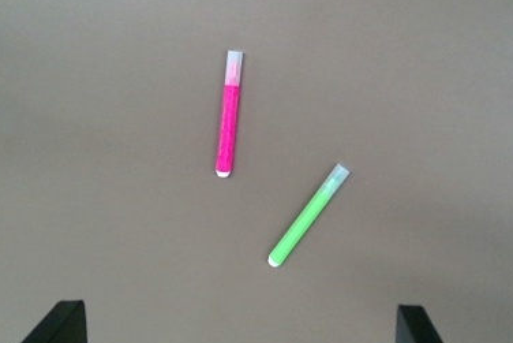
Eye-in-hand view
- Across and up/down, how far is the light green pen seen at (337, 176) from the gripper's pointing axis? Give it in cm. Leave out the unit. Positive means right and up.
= [7.3, -3.9]
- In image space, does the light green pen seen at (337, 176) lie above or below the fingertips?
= above
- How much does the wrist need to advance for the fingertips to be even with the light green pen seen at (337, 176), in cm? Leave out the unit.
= 38.5
